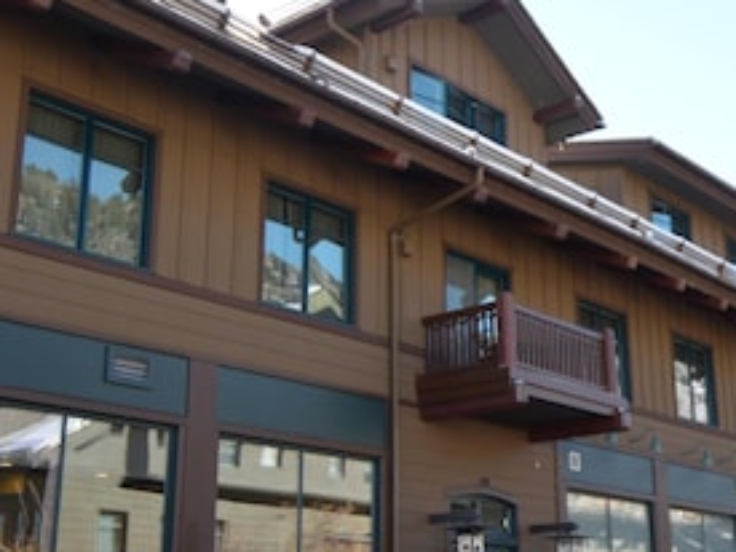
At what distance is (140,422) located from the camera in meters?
12.6

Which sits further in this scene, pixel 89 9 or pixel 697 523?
pixel 697 523

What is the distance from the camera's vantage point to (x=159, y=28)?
12739mm

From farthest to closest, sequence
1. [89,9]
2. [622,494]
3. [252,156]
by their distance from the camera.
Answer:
[622,494], [252,156], [89,9]

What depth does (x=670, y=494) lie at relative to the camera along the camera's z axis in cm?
2070

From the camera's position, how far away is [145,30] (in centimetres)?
1261

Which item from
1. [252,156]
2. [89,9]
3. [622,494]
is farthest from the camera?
[622,494]

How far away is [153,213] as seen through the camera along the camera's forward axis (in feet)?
43.9

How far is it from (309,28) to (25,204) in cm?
701

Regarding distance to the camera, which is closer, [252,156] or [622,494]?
[252,156]

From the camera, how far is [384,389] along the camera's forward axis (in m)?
15.6

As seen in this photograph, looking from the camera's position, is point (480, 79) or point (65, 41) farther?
point (480, 79)

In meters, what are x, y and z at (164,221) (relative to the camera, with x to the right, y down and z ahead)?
(-2.28, -0.61, 13.47)

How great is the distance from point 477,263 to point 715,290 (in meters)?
5.85

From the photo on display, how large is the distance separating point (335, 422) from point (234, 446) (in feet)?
5.50

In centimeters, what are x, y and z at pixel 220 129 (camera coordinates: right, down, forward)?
(-176, -175, 1441)

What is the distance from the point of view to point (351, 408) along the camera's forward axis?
592 inches

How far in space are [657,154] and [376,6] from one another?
27.9ft

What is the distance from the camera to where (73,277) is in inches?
488

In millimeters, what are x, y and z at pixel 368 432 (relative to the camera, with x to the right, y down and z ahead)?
(2, 1998, 15158)

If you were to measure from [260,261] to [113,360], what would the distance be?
2.67 meters

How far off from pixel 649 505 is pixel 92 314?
11.5 metres

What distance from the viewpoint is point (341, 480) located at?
14724 millimetres
